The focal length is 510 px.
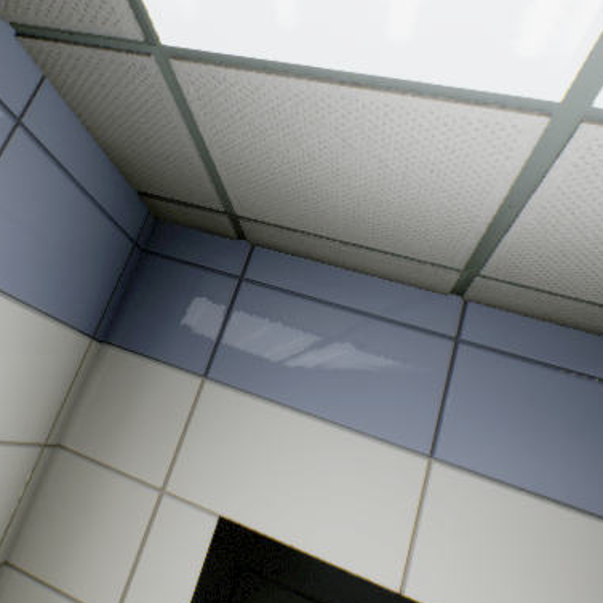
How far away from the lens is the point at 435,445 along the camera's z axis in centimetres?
220

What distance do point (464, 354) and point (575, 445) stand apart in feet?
1.63

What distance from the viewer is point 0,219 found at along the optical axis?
1554 millimetres

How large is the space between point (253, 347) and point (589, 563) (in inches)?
57.2

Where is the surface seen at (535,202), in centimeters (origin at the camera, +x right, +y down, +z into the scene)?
(63, -28, 148)

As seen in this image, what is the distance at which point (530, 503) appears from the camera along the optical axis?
2.12m

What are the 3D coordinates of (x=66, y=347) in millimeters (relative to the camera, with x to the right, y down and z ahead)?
(-1025, 197, 2140)

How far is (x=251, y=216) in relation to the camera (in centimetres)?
217

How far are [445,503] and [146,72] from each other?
6.20 feet

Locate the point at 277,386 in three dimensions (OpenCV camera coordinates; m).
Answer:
(-0.12, 0.36, 2.31)

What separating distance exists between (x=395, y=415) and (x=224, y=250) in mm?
1086

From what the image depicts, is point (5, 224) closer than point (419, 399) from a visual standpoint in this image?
Yes

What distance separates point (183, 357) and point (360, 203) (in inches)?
44.6

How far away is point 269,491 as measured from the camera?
7.17ft

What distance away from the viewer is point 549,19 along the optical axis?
3.02ft

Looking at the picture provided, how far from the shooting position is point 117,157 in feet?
6.54

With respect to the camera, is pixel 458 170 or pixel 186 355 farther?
pixel 186 355

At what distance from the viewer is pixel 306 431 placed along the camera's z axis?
2.25m

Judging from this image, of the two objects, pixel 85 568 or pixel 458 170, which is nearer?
pixel 458 170

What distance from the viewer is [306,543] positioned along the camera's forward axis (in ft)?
6.98

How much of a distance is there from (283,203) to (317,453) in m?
1.04

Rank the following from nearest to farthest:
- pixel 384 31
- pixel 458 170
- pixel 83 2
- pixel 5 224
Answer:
1. pixel 384 31
2. pixel 83 2
3. pixel 458 170
4. pixel 5 224

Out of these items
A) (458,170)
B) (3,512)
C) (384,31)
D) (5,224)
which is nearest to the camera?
(384,31)
